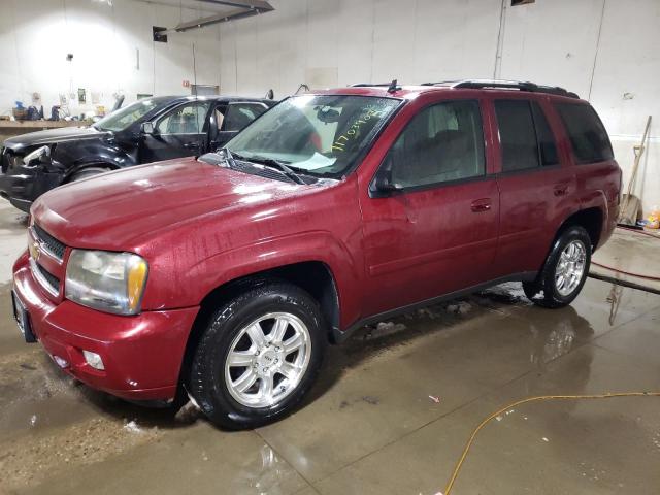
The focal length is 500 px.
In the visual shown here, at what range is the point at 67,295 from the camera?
2.12 m

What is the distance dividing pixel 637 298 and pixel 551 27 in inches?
198

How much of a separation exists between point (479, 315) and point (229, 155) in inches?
90.7

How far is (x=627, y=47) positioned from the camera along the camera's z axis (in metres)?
7.06

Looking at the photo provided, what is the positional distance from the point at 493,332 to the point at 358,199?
180cm

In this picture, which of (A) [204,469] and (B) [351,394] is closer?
(A) [204,469]

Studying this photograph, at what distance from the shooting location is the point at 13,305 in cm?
252

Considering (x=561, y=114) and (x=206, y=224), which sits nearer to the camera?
(x=206, y=224)

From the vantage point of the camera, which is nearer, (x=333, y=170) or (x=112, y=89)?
(x=333, y=170)

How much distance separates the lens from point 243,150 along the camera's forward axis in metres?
3.21

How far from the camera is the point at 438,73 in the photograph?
9297mm

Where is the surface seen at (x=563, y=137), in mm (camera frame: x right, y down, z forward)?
(1717, -807, 3648)

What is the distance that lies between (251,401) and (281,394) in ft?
0.53

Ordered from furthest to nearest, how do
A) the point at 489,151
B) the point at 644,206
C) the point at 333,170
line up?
the point at 644,206
the point at 489,151
the point at 333,170

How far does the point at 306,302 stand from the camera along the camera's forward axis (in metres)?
2.42

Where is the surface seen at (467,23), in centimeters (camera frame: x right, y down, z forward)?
(241, -393, 869)

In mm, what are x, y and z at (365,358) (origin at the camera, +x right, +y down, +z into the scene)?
(229, 714, 3197)

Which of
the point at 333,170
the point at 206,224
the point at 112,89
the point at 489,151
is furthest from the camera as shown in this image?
the point at 112,89

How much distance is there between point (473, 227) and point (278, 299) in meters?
1.39

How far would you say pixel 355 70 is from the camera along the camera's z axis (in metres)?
11.0

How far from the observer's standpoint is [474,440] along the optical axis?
2416 mm

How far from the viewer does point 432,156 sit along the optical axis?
2867 millimetres

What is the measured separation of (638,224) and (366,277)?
662cm
